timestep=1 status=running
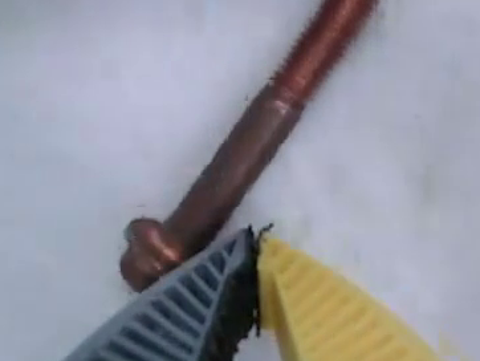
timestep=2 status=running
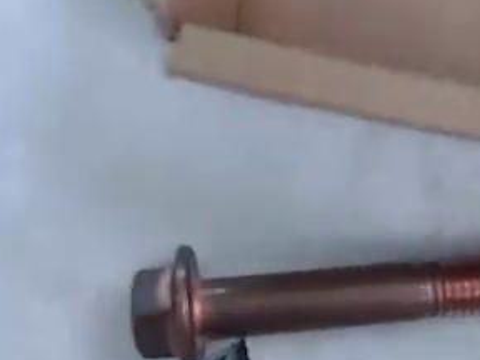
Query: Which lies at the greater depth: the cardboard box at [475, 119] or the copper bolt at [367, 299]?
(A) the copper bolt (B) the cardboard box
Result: A
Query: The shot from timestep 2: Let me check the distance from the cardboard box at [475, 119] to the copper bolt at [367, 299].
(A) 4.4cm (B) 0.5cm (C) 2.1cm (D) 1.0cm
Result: A
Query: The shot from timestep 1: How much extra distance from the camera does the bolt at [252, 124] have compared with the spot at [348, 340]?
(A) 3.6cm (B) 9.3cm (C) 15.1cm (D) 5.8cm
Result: A
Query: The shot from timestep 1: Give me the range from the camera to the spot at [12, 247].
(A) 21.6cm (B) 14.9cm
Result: B
